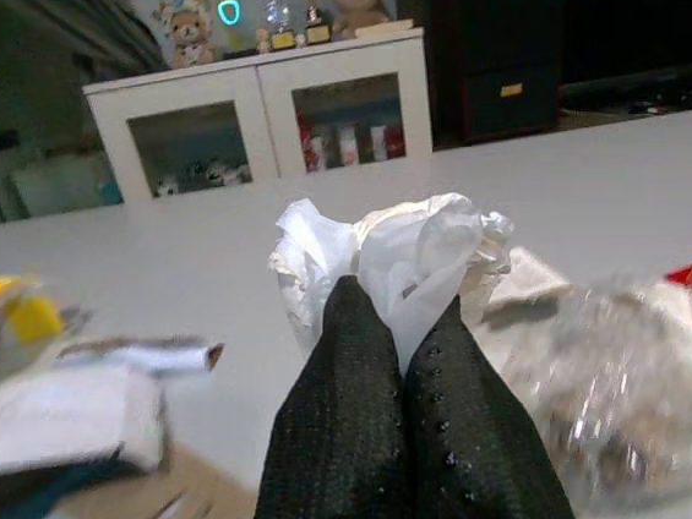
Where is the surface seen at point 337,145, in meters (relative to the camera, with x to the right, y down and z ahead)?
(-0.020, -0.267, 1.159)

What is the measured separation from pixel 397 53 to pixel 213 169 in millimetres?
483

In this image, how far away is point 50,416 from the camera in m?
0.250

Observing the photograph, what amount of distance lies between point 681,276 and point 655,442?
14.0cm

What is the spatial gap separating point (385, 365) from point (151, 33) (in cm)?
145.6

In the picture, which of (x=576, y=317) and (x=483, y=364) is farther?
(x=576, y=317)

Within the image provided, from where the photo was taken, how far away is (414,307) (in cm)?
7.9

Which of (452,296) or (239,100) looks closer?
(452,296)

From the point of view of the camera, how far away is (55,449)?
0.735 ft

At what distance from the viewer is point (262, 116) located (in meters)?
1.095

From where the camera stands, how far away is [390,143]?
116.2cm

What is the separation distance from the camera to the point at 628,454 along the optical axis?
0.173m

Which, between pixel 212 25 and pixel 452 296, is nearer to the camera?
pixel 452 296

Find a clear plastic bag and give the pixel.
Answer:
(624, 373)

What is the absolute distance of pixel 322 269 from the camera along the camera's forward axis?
4.50 inches

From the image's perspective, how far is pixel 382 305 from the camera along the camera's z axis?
0.082 metres

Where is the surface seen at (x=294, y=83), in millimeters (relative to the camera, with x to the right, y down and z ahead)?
(-111, -380, 1074)

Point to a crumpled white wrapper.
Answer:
(391,245)

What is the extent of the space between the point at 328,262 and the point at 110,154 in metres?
1.137
